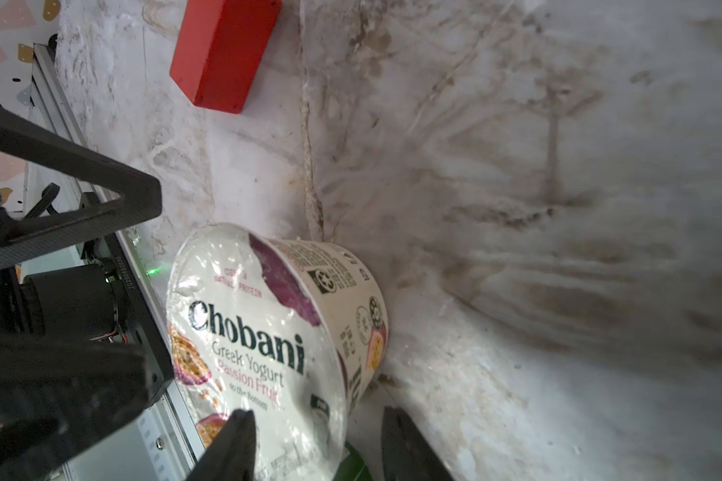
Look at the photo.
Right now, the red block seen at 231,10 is 15.7 centimetres from the gripper tips.
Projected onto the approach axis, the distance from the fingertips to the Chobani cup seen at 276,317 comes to 1.9 centimetres.
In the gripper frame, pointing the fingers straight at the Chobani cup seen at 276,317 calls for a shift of 1.4 centimetres to the left and 2.2 centimetres up.
